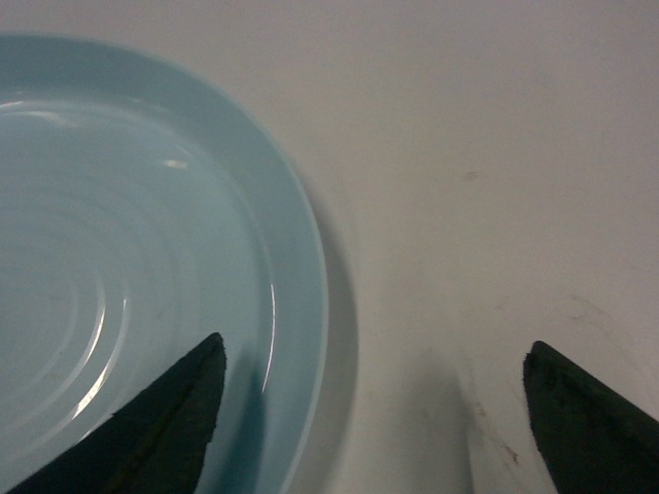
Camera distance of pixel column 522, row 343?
5.0in.
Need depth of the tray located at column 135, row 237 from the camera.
5.1in.
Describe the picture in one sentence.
A pale blue plate with concentric rings sits on a whitish, slightly marked surface, with two dark gripper fingers at the bottom of the view.
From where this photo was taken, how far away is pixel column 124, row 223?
5.1in.
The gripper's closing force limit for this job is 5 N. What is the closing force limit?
The closing force limit is 5 N.
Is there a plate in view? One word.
Yes
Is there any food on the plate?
No, no food is visible on the plate.
